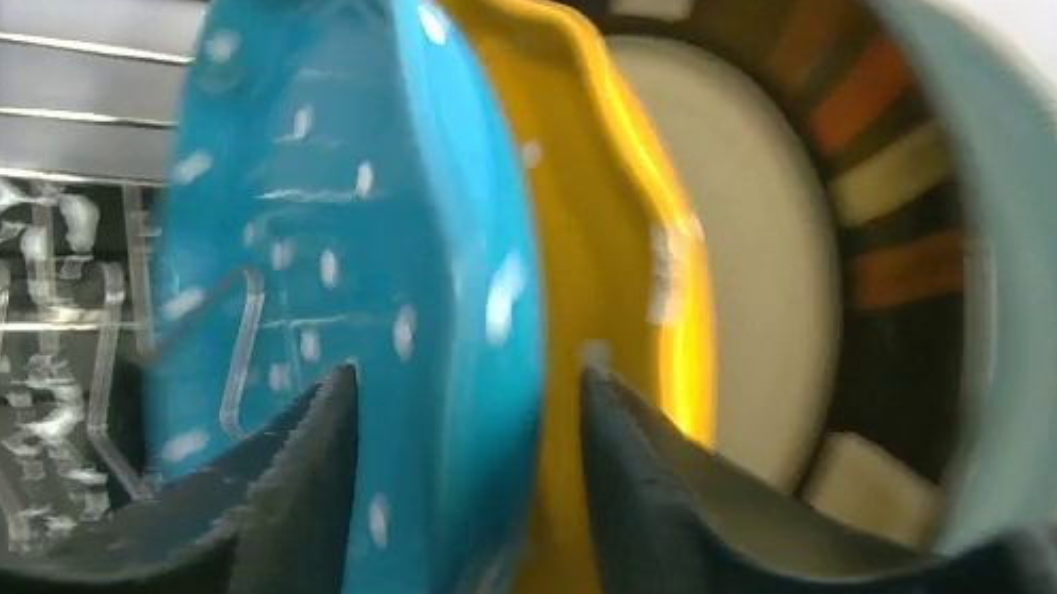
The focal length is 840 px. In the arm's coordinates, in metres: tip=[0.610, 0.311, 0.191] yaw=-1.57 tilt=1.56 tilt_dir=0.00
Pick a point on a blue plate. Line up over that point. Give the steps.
Blue plate: pixel (1053, 375)
Where the gripper would land: (467, 388)
Gap right in the picture ≈ 0.141 m
Gap up in the picture ≈ 0.027 m
Picture right, in the arm's axes = (cos(yaw), sin(yaw)) = (cos(-1.57), sin(-1.57)) = (0.001, -1.000)
Picture up, in the arm's axes = (-sin(yaw), cos(yaw)) = (1.000, 0.001)
Move = gap right · picture right + gap up · picture up = 0.141 · (0.001, -1.000) + 0.027 · (1.000, 0.001) = (0.027, -0.141) m
New position = tip + move = (0.610, 0.311) + (0.027, -0.141) = (0.637, 0.170) m
Distance to move = √(0.027² + (-0.141)²) = 0.144 m
Lined up before the move (within 0.02 m)? 0.144 ≥ 0.02, so no
